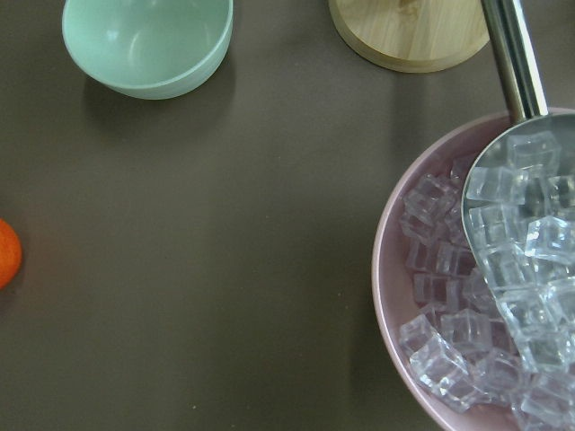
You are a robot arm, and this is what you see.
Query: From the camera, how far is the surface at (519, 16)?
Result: 217 mm
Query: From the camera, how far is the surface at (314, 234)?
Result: 333 mm
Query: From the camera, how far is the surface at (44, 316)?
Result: 334 mm
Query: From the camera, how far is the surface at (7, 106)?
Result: 377 mm
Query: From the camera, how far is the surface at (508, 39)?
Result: 219 mm
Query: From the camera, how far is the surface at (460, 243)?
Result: 272 mm
